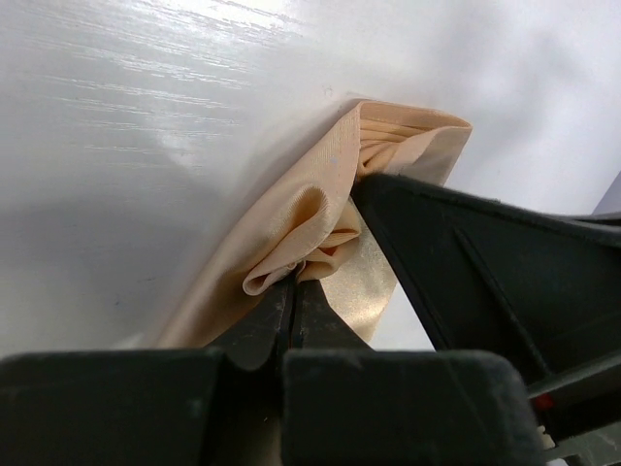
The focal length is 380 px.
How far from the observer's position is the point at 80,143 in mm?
85

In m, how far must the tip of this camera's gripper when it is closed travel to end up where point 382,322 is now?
0.127

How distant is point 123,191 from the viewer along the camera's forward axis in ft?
0.319

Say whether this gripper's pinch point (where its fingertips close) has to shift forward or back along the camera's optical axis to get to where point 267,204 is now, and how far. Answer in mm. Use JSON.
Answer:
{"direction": "back", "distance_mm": 29}

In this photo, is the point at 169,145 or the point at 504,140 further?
the point at 504,140

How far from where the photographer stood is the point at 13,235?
0.086 meters

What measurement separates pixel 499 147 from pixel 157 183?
0.667ft

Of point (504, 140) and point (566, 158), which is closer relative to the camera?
point (504, 140)

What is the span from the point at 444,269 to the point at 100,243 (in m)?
0.102

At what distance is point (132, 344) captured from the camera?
125mm

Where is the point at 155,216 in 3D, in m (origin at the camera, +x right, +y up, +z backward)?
(-0.045, 0.006, -0.107)

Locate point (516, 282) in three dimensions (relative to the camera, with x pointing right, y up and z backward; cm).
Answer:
(6.1, -1.3, -11.3)

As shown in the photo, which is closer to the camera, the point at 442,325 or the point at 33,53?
the point at 33,53

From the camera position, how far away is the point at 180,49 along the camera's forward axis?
0.289 ft

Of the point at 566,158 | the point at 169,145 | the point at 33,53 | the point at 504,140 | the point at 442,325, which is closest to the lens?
the point at 33,53

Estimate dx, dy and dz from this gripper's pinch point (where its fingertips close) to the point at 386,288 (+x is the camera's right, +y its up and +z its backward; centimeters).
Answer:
(4.0, -0.8, -3.0)

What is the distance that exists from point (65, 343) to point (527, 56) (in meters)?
0.235

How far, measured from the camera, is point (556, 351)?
10.7cm

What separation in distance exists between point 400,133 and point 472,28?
0.180 feet

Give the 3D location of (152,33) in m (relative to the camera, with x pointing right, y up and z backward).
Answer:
(-0.035, 0.045, -0.083)

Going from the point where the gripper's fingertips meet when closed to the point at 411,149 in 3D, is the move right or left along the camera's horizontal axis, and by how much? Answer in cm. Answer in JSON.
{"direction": "right", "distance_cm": 4.3}

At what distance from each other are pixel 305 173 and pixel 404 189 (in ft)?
0.110

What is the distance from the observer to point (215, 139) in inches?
4.18

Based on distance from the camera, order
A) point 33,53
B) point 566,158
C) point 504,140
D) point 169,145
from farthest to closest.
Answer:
1. point 566,158
2. point 504,140
3. point 169,145
4. point 33,53

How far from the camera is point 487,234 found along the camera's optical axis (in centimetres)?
11.8

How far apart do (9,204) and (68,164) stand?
0.048ft

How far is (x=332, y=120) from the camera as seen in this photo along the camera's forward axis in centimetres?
13.0
